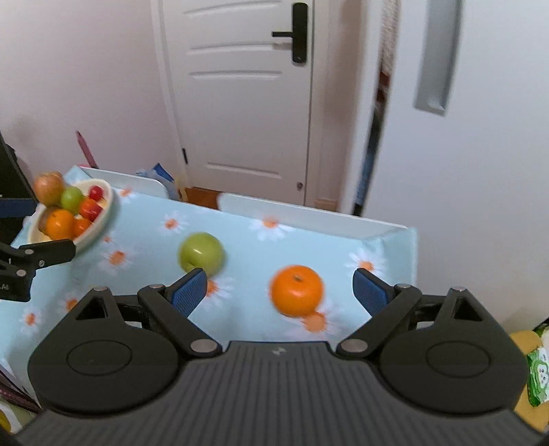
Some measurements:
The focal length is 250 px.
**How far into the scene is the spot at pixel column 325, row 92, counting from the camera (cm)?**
roughly 103.4 centimetres

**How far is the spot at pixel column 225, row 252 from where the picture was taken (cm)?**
roughly 33.7 centimetres

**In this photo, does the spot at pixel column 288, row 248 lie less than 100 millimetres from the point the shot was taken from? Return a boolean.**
false

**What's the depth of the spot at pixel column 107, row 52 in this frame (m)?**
roughly 0.782 metres

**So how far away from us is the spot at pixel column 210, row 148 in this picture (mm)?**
roughly 1423 millimetres

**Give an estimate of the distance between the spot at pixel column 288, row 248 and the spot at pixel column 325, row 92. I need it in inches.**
roughly 36.2 inches

